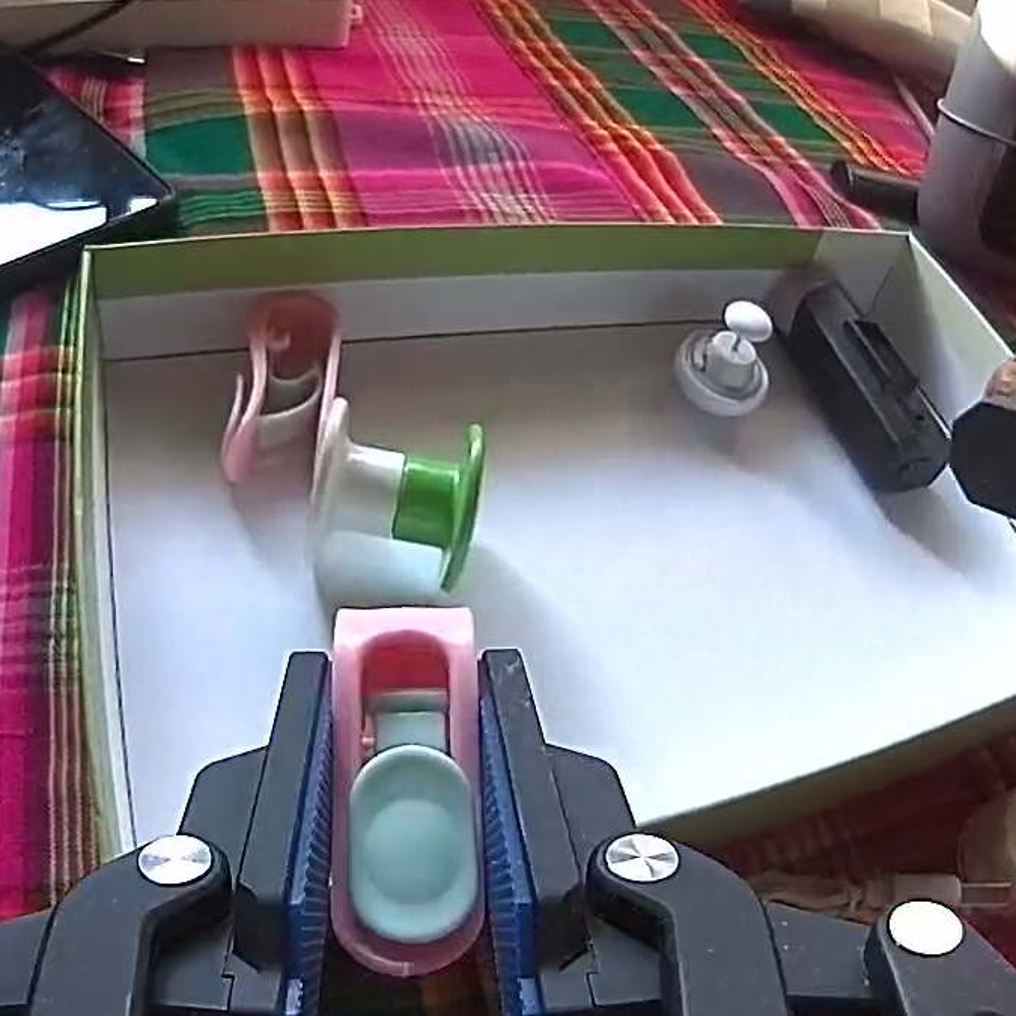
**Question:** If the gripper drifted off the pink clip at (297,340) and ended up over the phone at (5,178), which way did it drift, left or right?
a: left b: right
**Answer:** a

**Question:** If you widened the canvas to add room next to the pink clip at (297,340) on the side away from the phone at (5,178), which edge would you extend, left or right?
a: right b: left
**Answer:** a

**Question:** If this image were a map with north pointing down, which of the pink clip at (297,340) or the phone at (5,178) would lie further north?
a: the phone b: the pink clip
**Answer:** b

